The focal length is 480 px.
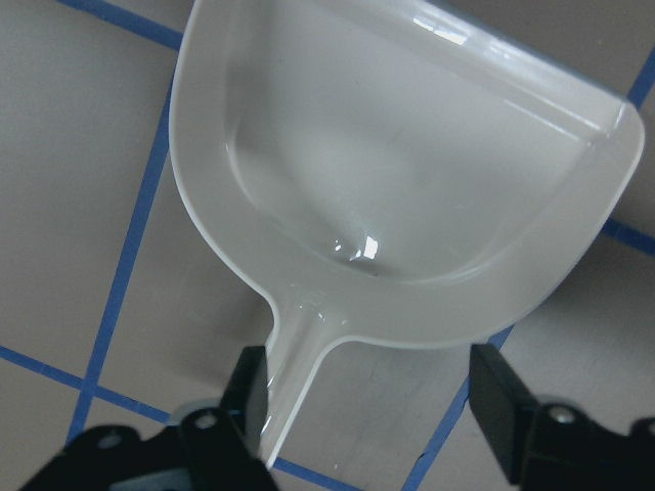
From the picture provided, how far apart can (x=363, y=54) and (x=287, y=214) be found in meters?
0.098

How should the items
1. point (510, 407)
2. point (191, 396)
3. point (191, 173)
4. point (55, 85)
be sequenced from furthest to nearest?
point (191, 396) → point (55, 85) → point (191, 173) → point (510, 407)

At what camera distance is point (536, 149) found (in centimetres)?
26.7

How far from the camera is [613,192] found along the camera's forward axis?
251mm

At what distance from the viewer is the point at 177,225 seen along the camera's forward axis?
0.296 m

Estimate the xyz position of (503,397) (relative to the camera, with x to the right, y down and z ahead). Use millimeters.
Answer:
(43, 39, 122)

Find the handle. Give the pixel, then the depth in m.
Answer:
(297, 380), 0.245 m

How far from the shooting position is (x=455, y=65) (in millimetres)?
257

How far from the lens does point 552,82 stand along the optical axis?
10.04 inches

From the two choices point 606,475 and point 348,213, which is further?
point 348,213

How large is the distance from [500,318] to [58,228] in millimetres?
271

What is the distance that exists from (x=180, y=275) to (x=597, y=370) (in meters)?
0.274

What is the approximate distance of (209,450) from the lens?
0.092 metres

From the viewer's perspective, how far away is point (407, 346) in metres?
0.242

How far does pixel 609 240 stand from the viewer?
0.930 feet

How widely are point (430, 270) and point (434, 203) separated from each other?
0.042 meters

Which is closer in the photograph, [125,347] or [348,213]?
[348,213]

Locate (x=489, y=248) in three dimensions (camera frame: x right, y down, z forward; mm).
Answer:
(92, 2, 286)
